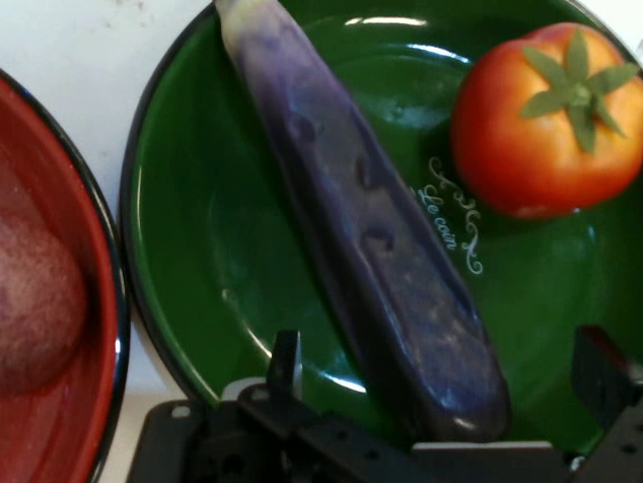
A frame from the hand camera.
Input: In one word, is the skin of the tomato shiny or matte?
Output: Shiny
Input: Hey, which is nearer the camera, point (436, 16) or the eggplant at (377, 240)?
Output: eggplant at (377, 240)
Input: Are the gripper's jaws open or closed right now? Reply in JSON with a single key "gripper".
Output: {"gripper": "open"}
Input: what's the real distance the eggplant at (377, 240) to point (371, 163)
Answer in m. Just the number.
Output: 0.029
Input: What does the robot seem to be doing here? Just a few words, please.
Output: Picking or placing vegetables on plates
